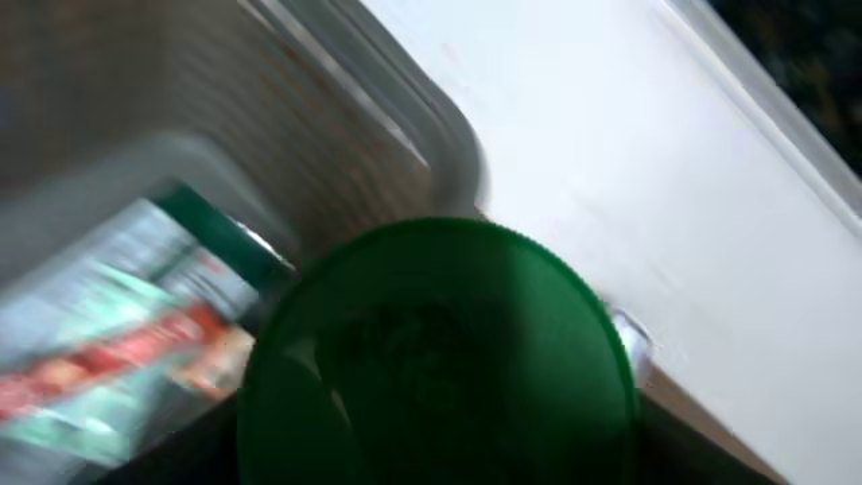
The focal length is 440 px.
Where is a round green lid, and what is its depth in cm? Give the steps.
Position in the image: (438, 357)
Edges: (253, 351), (625, 351)
Apparent span = 625 - 253 = 372 px
Actual span ~ 6.2 cm
Distance = focal length * actual span / apparent span = 440 * 6.2 / 372 = 7.3 cm
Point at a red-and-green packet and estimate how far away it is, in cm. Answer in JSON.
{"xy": [121, 342], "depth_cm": 34.6}
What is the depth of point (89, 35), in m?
0.32
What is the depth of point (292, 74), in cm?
35.8
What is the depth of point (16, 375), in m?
0.32
